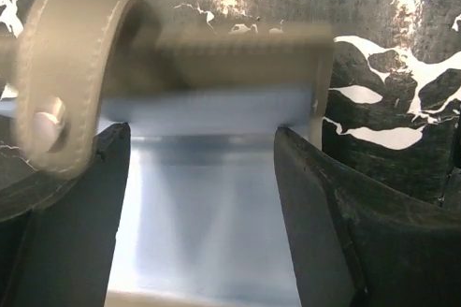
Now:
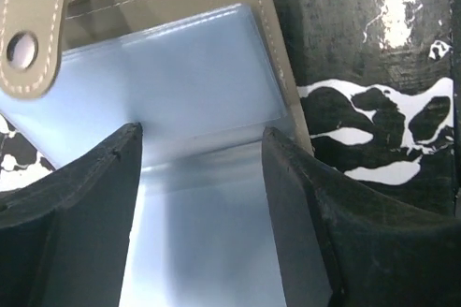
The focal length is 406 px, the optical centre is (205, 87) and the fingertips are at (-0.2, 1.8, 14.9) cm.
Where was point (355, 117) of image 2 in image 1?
[369, 76]
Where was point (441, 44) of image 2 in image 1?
out of view
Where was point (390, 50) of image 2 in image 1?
[416, 15]
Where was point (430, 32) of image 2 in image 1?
[458, 4]
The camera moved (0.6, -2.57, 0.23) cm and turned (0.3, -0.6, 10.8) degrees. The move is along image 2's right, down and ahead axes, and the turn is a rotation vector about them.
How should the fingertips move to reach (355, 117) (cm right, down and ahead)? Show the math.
Same point in image 1: (369, 76)
Lens distortion: small
Corrected for the turn = (369, 76) rotated by (-0.3, 0.6, -10.8) degrees = (369, 47)
Shift in y = 47 - 117 = -70 px
Pixels from centre = 47 - 87 = -40 px
Depth = (focal length * move down - pixels from centre * move ahead) / shift = (406 * (-2.57) - (-40) * 0.23) / (-70) = (-1043.42 - (-9.2)) / (-70) = -1034.22 / (-70) = 14.8 cm
Right of the camera = (x - centre x) * depth / focal length = (355 - 205) * 14.8 / 406 = 5.5 cm
Down from the camera = (y - centre y) * depth / focal length = (117 - 87) * 14.8 / 406 = 1.1 cm
From the fingertips = (right, down, depth) - fingertips = (5.5, 1.1, 14.8) - (-0.2, 1.8, 14.9) = (5.7, -0.7, -0.1) cm
Between the fingers? no
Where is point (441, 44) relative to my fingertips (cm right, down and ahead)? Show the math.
Same point in image 1: out of view, so can't triangulate
Estimated depth ≈ 13.8 cm
Right of the camera = (x - centre x) * depth / focal length = (441 - 205) * 13.8 / 406 = 8.0 cm
Down from the camera = (y - centre y) * depth / focal length = (44 - 87) * 13.8 / 406 = -1.5 cm
From the fingertips = (right, down, depth) - fingertips = (8.0, -1.5, 13.8) - (-0.2, 1.8, 14.9) = (8.2, -3.3, -1.1) cm
Between the fingers? no
